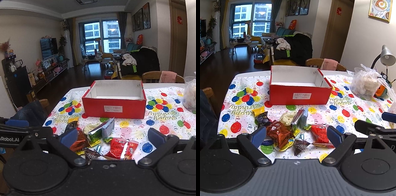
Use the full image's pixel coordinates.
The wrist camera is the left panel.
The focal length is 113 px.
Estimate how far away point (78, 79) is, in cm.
322.0
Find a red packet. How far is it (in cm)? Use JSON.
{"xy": [123, 149], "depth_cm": 34.3}
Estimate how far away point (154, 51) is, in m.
2.00
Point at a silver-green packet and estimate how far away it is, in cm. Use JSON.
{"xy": [100, 131], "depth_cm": 41.0}
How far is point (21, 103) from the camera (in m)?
1.82
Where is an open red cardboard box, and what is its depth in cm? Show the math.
Pixel: (114, 108)
Edge pixels: (81, 98), (146, 99)
Span in pixels = √((146 − 81)² + (99 − 98)²) = 65 px
True span ≈ 27.8 cm
Distance from the camera = focal length × true span ÷ span in pixels = 113 × 27.8 ÷ 65 = 48.3 cm
